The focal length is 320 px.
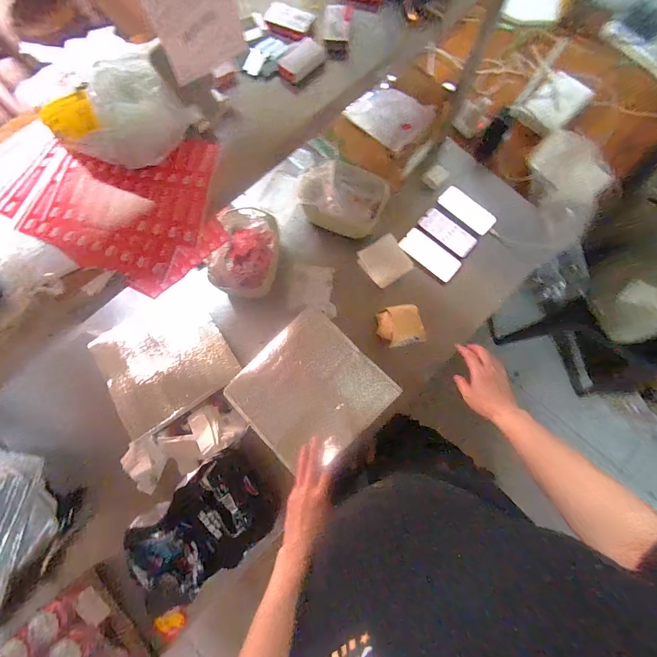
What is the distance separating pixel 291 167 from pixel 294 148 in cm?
34.3

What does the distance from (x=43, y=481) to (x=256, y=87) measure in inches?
35.84

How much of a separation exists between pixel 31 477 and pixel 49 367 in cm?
24.3

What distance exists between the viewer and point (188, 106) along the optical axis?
437 mm

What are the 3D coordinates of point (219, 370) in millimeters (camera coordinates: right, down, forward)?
(-262, 102, 770)

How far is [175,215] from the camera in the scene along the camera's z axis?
432 millimetres

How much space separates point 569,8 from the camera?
1.002 metres

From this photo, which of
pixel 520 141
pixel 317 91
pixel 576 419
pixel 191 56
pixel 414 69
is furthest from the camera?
pixel 576 419

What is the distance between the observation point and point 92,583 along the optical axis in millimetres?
670

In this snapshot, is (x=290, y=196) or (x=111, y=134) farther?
(x=290, y=196)

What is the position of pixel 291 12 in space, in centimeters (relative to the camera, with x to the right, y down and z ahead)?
(-5.6, -47.8, 48.2)

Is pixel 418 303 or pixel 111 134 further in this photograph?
pixel 418 303

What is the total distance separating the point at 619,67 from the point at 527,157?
0.495 meters

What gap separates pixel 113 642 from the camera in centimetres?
61.4

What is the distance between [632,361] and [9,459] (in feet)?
6.312

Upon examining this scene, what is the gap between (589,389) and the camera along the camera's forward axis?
57.57 inches

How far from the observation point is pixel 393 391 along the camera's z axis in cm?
66.7

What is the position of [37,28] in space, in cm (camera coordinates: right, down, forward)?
(-142.2, -146.8, 156.3)

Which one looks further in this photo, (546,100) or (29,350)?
(546,100)

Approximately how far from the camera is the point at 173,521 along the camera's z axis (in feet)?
2.015

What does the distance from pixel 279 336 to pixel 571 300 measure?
3.132ft

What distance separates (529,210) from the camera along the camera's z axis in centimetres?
90.6

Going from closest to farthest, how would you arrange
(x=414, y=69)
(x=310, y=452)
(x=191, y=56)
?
1. (x=191, y=56)
2. (x=310, y=452)
3. (x=414, y=69)
